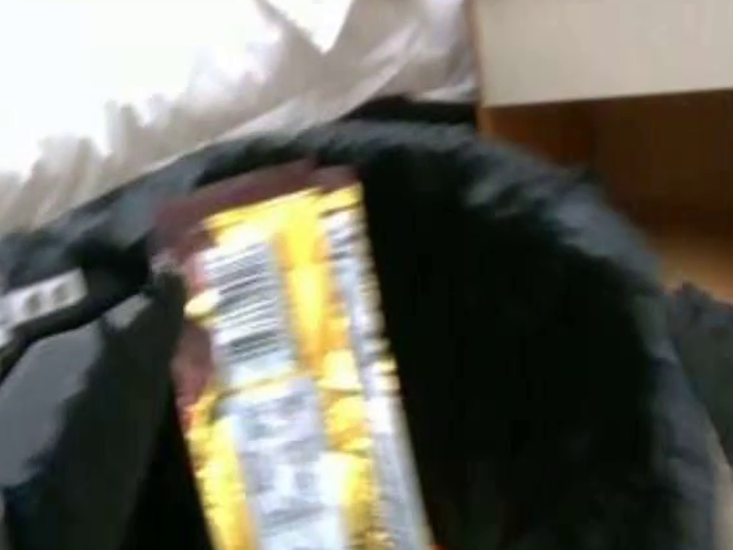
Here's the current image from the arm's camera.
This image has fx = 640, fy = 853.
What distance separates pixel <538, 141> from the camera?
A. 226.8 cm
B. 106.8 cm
B. 106.8 cm
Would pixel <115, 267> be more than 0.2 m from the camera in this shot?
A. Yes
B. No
A. Yes
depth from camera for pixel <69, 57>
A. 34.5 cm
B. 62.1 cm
B. 62.1 cm
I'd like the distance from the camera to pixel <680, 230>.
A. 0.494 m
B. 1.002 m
B. 1.002 m
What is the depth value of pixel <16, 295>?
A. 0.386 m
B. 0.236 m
B. 0.236 m
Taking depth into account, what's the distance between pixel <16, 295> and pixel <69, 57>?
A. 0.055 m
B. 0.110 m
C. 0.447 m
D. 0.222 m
C. 0.447 m
